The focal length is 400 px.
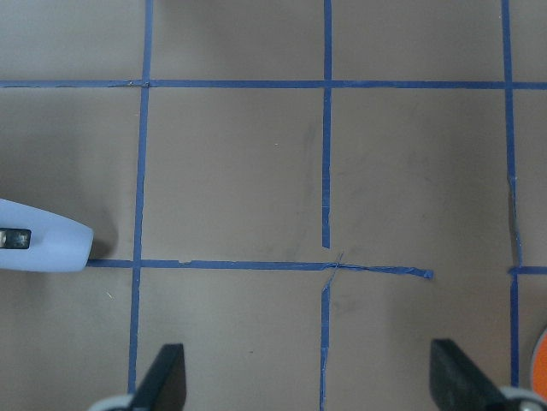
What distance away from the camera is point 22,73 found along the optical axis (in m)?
0.53

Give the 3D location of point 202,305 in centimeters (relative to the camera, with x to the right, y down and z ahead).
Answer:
(-9.2, 12.6, 50.9)

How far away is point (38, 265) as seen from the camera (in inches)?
17.75

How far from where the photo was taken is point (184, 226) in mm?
516

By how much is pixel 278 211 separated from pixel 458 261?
0.781 feet

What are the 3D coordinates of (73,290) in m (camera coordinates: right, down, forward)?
(-0.261, 0.109, 0.515)

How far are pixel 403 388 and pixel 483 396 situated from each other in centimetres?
43.7

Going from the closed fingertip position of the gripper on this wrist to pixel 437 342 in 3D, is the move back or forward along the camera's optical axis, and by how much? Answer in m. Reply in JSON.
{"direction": "back", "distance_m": 0.020}

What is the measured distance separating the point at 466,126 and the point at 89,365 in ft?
1.89

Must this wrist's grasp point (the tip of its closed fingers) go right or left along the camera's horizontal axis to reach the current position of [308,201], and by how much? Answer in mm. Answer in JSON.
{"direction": "right", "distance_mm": 31}

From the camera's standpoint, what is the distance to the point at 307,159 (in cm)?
51.8

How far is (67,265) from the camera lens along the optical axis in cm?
45.9

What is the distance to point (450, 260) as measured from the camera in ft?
1.66

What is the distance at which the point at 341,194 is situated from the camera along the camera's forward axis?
20.23 inches

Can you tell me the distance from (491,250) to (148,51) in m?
0.52

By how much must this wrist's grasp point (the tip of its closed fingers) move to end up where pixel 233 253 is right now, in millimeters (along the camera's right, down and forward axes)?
(-65, 3, 352)

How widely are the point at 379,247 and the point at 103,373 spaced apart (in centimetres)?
38.8

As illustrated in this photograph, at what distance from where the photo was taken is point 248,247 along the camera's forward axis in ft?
1.68

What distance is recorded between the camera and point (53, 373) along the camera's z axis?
0.51 meters

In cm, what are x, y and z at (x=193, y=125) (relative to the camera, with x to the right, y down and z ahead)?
(-10.7, -10.8, 52.4)

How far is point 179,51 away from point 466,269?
470 millimetres

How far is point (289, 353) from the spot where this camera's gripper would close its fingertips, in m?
0.36
